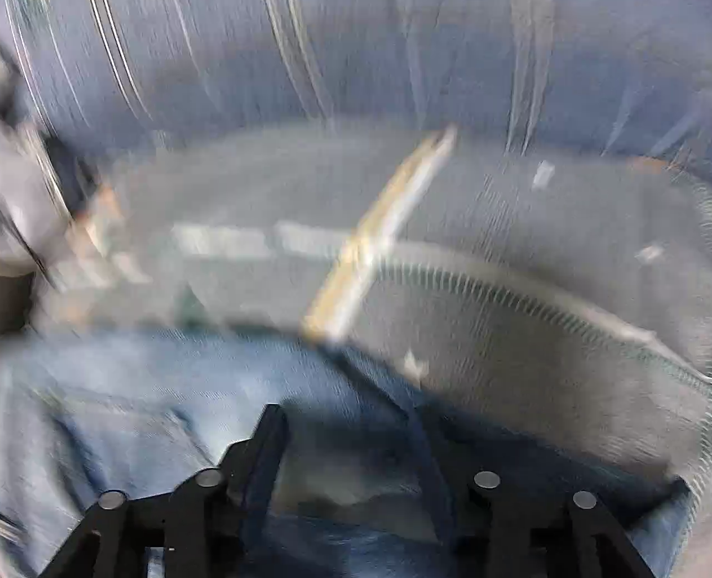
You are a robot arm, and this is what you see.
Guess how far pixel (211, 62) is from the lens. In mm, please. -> 195 millimetres
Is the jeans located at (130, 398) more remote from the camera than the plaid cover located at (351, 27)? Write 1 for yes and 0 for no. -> 0
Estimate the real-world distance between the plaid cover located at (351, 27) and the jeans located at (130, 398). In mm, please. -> 246 millimetres
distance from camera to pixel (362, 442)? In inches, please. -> 4.4 inches
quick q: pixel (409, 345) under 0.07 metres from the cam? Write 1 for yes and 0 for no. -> 0
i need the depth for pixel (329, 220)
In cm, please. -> 19.6 centimetres
